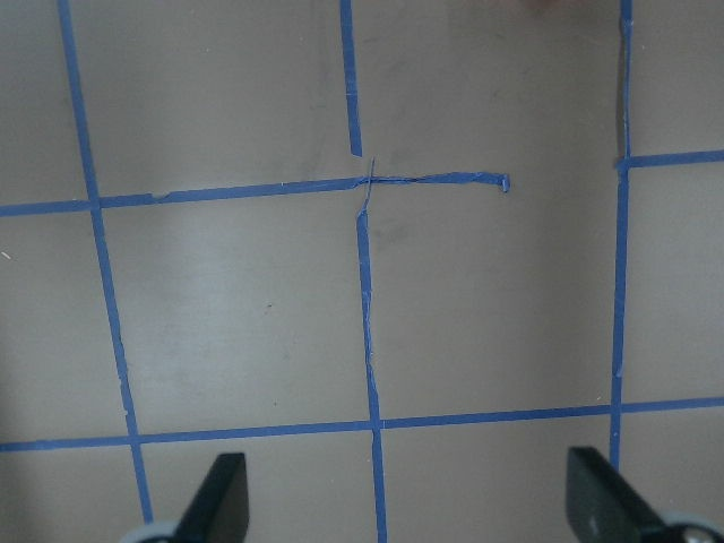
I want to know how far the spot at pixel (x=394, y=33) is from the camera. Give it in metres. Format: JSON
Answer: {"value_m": 0.451}
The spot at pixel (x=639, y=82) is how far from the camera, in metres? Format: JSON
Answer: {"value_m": 0.456}
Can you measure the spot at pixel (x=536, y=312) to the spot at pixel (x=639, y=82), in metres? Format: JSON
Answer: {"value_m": 0.222}
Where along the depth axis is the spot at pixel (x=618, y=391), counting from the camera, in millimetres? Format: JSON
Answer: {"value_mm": 515}
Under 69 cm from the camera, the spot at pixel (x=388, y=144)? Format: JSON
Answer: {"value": true}
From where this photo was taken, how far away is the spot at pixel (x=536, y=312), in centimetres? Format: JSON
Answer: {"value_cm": 50.0}
